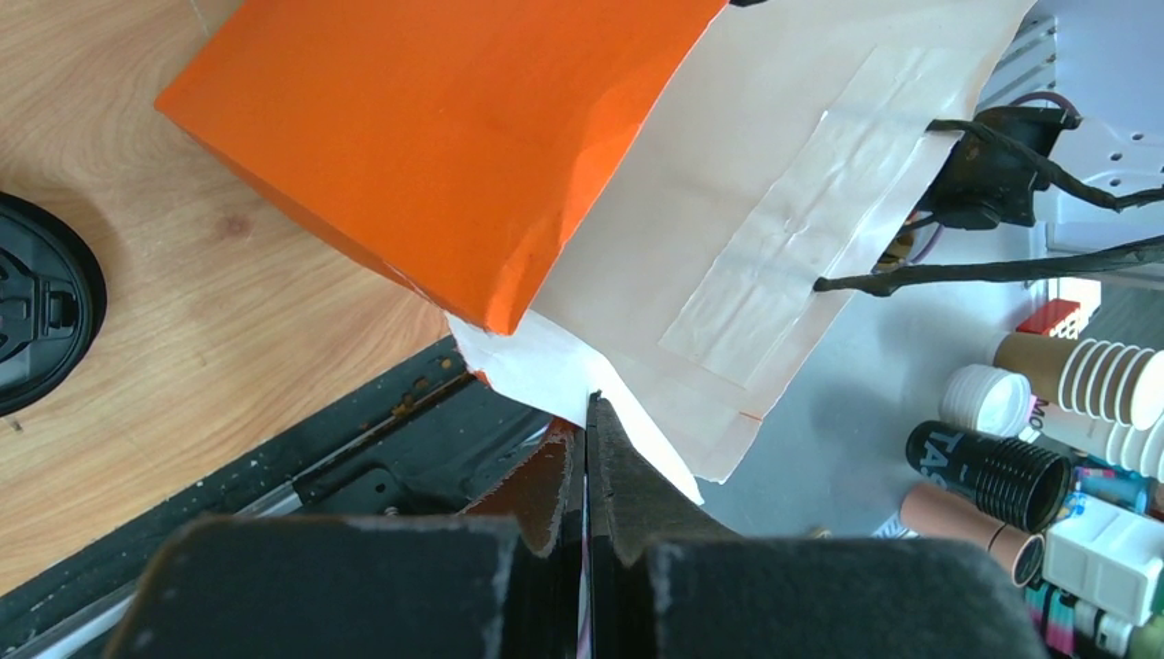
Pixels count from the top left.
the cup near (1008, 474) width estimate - 3 in
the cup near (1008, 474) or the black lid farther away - The cup
